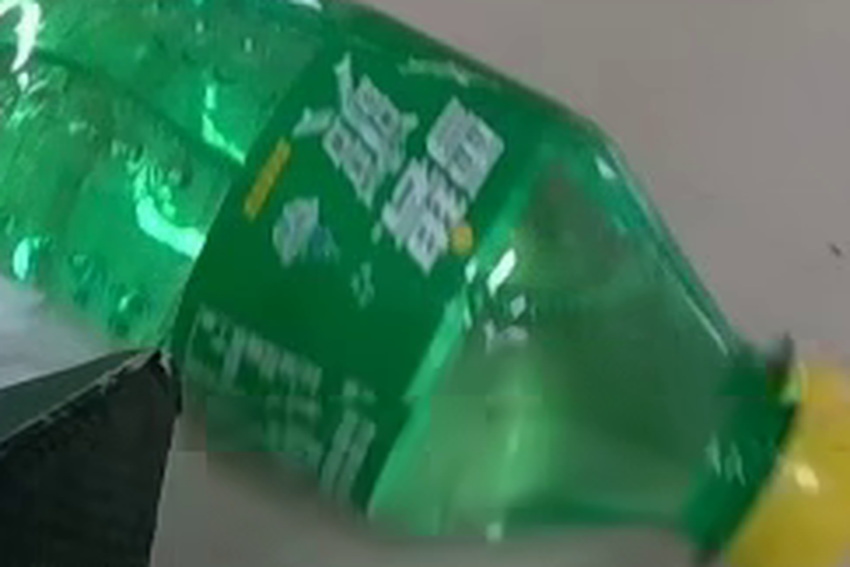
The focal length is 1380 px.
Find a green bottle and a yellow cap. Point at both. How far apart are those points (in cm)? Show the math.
Green bottle: at (414, 292), depth ≈ 16.6 cm
Yellow cap: at (795, 544), depth ≈ 18.4 cm
Gap across the image ≈ 6.0 cm
Depth gap = 18.4 - 16.6 = 1.8 cm
Total distance = sqrt(gap across the image^2 + depth gap^2) = sqrt(6.0^2 + 1.8^2) = 6.3 cm
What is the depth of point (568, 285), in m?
0.173
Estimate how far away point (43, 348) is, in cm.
18.5
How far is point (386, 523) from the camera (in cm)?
18.2
